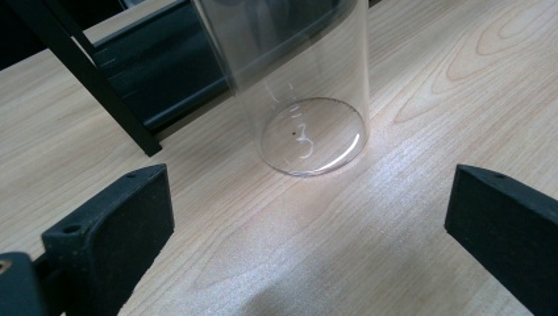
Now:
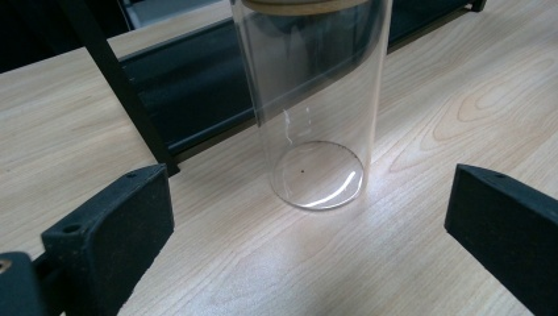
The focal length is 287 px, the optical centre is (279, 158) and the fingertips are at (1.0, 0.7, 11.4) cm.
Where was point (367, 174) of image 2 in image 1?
[369, 128]
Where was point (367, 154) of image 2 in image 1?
[364, 110]
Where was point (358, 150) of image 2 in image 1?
[357, 103]
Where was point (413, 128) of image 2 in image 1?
[422, 70]
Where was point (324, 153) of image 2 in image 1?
[318, 111]
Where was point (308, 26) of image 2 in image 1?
out of view
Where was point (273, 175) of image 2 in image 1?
[260, 142]
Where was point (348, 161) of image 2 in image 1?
[345, 116]
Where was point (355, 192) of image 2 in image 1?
[355, 150]
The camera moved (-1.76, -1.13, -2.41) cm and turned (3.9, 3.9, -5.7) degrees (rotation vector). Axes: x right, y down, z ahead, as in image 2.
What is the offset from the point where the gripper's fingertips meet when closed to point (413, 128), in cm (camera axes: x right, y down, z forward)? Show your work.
In image 1: (422, 70)
Lens distortion: small
Without the rotation = (422, 70) rotated by (-3.9, -3.9, 5.7) degrees = (403, 106)
Parallax in y = 106 − 128 = -22 px
Pixels from centre = 106 − 158 = -52 px
Depth = (focal length × move down − pixels from centre × move ahead) ÷ parallax = (287 × (-1.13) − (-52) × (-2.41)) ÷ (-22) = (-324.31 − 125.32) ÷ (-22) = -449.63 ÷ (-22) = 20.4 cm
Right of the camera = (x − centre x) × depth ÷ focal length = (413 − 279) × 20.4 ÷ 287 = 9.5 cm
Down from the camera = (y − centre y) × depth ÷ focal length = (128 − 158) × 20.4 ÷ 287 = -2.1 cm
Offset = (right, down, depth) − fingertips = (9.5, -2.1, 20.4) − (1.0, 0.7, 11.4) = (8.5, -2.8, 9.0) cm
Would the fingertips close on that exact spot? no
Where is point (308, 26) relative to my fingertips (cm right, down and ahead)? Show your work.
In image 1: out of view, so can't triangulate
Estimated depth ≈ 9.6 cm
Right of the camera = (x − centre x) × depth ÷ focal length = (308 − 279) × 9.6 ÷ 287 = 1.0 cm
Down from the camera = (y − centre y) × depth ÷ focal length = (26 − 158) × 9.6 ÷ 287 = -4.4 cm
Offset = (right, down, depth) − fingertips = (1.0, -4.4, 9.6) − (1.0, 0.7, 11.4) = (0.0, -5.1, -1.8) cm
Would the fingertips close on that exact spot? no
